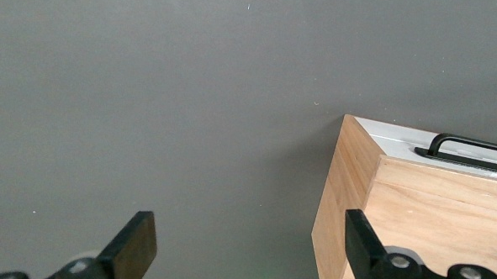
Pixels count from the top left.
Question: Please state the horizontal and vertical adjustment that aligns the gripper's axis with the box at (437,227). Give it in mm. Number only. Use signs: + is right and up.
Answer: [218, -107]

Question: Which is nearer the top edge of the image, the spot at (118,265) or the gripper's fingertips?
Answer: The gripper's fingertips

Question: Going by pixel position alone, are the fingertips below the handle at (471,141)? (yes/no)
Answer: Yes

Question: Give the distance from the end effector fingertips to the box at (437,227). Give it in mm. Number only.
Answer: 337

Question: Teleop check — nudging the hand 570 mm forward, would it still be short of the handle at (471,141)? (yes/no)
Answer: No

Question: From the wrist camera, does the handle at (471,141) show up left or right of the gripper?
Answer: right

